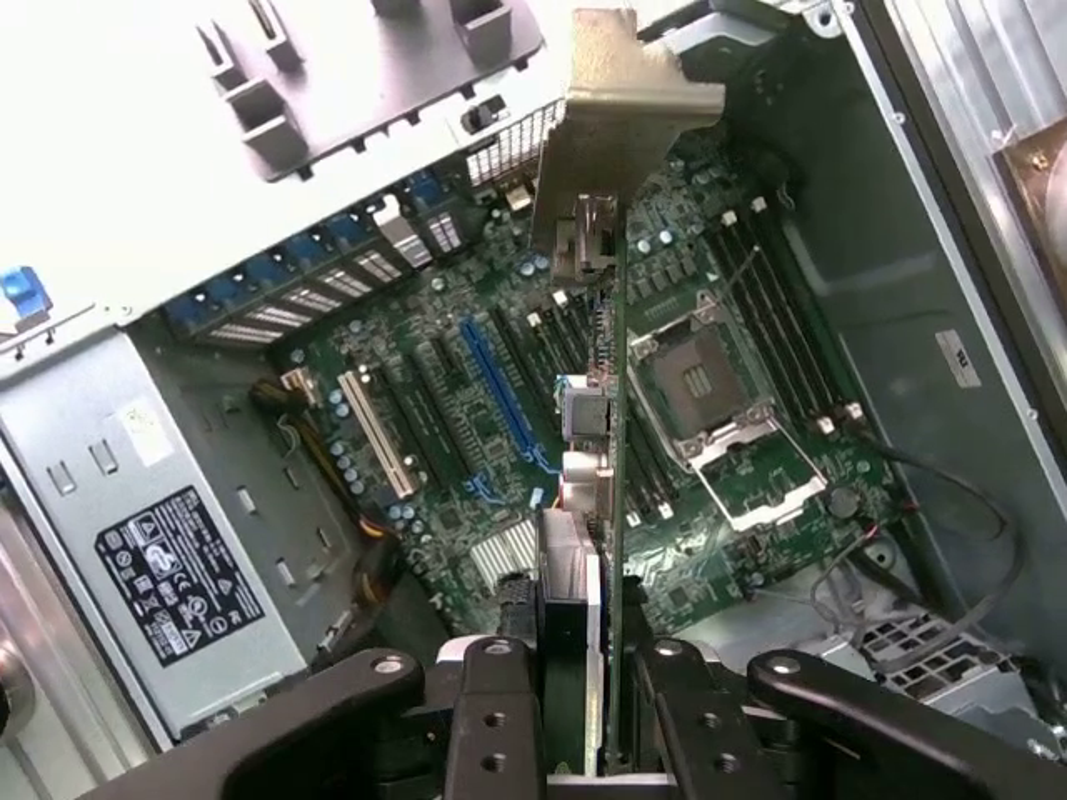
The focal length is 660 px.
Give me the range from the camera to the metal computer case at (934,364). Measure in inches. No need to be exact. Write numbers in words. Thirteen inches
